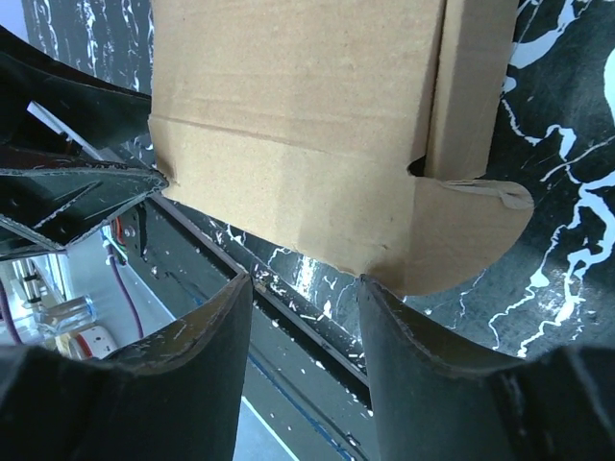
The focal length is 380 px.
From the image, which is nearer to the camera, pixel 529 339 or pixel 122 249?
pixel 529 339

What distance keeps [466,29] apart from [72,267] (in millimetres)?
838

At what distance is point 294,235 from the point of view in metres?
0.17

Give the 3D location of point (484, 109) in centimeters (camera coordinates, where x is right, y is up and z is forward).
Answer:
(6.2, 4.4, 13.3)

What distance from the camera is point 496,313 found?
178 mm

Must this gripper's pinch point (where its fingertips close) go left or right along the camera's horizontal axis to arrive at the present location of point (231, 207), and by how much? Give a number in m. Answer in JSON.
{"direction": "left", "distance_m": 0.040}

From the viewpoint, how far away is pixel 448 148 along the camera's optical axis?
120 millimetres

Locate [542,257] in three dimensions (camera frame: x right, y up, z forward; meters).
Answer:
(0.098, -0.010, 0.157)

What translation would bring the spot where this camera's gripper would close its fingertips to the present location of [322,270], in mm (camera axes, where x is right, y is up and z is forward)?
(9, -5, 104)

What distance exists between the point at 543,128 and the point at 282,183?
0.11 m

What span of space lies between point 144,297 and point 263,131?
41.1 cm

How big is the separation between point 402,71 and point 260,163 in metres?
0.08

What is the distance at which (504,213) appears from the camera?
11.8cm

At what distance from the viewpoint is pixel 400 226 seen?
5.10 inches

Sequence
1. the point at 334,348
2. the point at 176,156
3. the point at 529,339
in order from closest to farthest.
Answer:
the point at 529,339
the point at 176,156
the point at 334,348

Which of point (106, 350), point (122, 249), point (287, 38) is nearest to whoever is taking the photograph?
point (287, 38)

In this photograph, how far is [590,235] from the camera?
0.14 metres

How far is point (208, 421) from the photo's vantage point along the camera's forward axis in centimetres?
8.2

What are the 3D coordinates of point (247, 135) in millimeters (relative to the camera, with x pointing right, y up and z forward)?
(-29, 45, 171)

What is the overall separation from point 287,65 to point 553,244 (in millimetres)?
129

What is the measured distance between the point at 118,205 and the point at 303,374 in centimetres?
18.5

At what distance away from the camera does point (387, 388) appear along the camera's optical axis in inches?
3.74

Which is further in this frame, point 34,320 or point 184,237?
point 34,320

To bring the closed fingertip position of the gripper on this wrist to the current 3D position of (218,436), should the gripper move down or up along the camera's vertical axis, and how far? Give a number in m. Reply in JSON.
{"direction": "down", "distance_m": 0.030}

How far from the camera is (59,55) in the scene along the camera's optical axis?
0.48m

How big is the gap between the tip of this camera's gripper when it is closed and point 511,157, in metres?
0.10

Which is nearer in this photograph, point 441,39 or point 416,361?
point 416,361
